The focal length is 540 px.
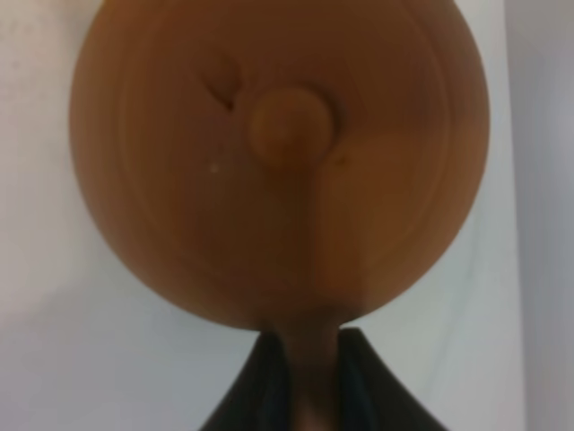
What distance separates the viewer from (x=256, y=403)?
87 millimetres

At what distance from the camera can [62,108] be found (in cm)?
14.3

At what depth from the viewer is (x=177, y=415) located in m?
0.174

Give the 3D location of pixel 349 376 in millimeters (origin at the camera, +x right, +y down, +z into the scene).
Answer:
(11, 28, 95)

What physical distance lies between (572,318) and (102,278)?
0.275 meters

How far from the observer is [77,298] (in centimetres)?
14.8

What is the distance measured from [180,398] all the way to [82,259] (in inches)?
2.27

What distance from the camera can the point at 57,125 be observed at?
143 millimetres

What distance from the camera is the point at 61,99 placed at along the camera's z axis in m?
0.143

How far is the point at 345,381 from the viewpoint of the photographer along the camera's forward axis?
0.097 meters

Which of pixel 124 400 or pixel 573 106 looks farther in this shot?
pixel 573 106

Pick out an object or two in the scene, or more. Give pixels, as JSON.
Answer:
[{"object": "brown teapot", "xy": [278, 152]}]

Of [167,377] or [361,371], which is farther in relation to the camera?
[167,377]

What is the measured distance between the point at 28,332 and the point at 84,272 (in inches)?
0.81

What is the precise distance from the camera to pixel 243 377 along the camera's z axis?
3.75 inches

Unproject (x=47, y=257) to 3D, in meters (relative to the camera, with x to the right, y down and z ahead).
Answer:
(-0.062, 0.010, 0.142)

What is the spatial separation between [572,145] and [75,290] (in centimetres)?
26.2
